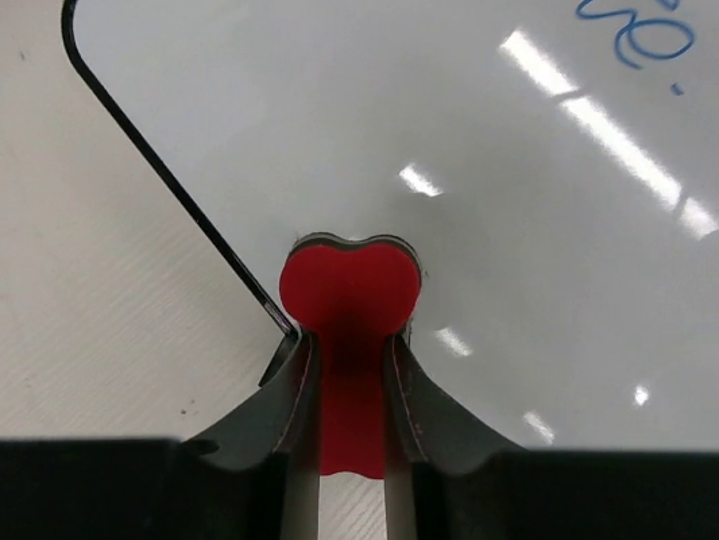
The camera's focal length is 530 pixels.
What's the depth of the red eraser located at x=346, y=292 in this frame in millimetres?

~147 millimetres

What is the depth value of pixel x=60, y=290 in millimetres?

~271 millimetres

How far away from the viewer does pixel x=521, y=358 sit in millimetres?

~223 millimetres

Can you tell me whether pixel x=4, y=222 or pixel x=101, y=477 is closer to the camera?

Pixel x=101, y=477

